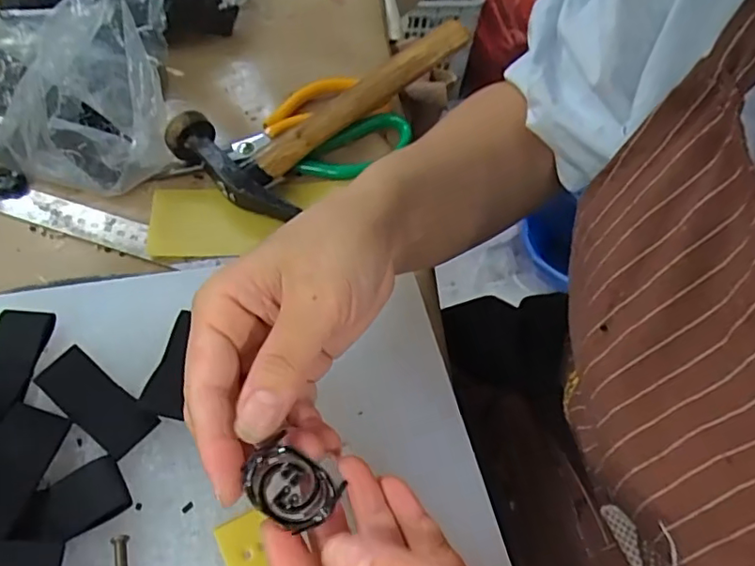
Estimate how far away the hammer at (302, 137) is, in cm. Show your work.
Edge pixels: (164, 141), (470, 38)
Actual span parallel to the image plane ≈ 23.8 cm
Span in the image = sqrt((470 - 164)^2 + (141 - 38)^2) = 323 px
Focal length ≈ 580 px
Depth = focal length * actual span / span in the image = 580 * 23.8 / 323 = 42.7 cm
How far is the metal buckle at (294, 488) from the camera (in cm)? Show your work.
Edge pixels: (250, 454), (328, 519)
Actual span parallel to the image plane ≈ 3.7 cm
Span in the image = sqrt((328 - 250)^2 + (519 - 454)^2) = 102 px
Depth = focal length * actual span / span in the image = 580 * 3.7 / 102 = 21.0 cm
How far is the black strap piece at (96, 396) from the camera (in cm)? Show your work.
Edge pixels: (52, 363), (140, 441)
Actual span parallel to the image plane ≈ 5.5 cm
Span in the image = sqrt((140 - 52)^2 + (441 - 363)^2) = 118 px
Depth = focal length * actual span / span in the image = 580 * 5.5 / 118 = 27.0 cm
